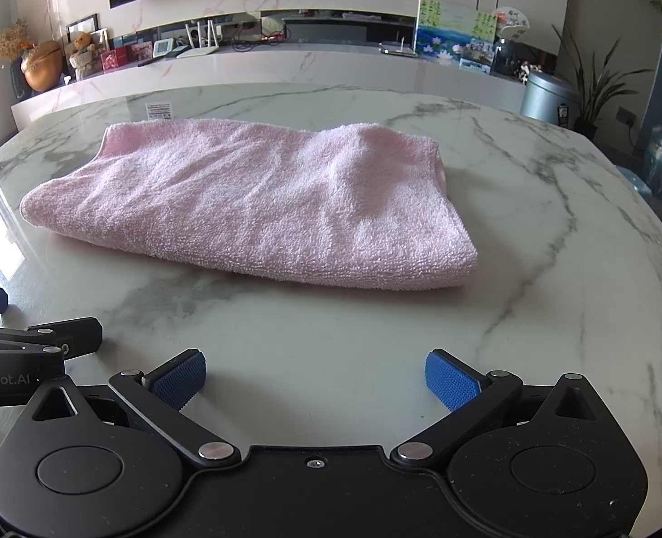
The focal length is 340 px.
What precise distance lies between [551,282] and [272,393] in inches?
7.37

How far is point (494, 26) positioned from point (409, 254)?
5.423 feet

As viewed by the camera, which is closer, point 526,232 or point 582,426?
point 582,426

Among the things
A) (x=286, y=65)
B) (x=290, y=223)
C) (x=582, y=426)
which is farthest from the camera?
(x=286, y=65)

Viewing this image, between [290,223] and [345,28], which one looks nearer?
[290,223]

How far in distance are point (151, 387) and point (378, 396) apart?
0.09m

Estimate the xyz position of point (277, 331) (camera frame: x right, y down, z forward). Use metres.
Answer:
(-0.026, 0.031, 0.161)

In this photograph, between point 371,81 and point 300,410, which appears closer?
point 300,410

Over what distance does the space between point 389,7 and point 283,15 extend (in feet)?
1.68

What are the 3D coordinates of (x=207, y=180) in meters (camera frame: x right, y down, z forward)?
(-0.084, -0.061, 0.215)

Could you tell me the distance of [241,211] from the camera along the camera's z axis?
0.19m

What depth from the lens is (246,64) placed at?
126.2 centimetres

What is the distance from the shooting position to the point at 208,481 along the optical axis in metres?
0.05

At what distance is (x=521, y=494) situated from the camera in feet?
0.13

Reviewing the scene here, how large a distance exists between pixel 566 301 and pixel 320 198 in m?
0.17

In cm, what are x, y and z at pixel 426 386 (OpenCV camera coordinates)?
(4.4, 5.3, 14.3)

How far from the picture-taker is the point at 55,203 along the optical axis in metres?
0.18

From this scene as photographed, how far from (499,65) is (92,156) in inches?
62.97

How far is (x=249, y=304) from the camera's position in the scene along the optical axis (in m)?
0.17

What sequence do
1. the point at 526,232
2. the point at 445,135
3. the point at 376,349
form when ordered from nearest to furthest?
1. the point at 376,349
2. the point at 526,232
3. the point at 445,135

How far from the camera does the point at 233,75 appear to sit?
4.267ft

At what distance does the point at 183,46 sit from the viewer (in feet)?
4.38

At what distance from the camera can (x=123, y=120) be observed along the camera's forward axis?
1.265ft
